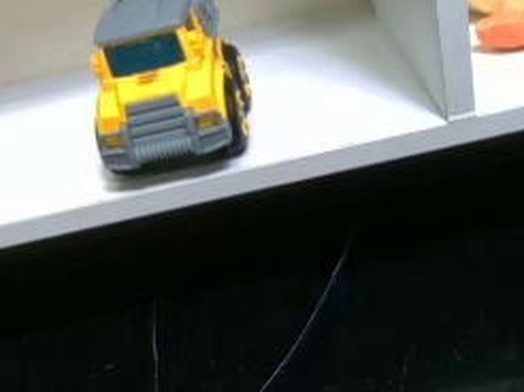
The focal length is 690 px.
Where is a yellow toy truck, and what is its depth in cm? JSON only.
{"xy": [173, 103], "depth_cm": 28.1}
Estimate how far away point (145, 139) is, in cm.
28.6
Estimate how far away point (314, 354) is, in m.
0.330
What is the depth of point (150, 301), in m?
0.397
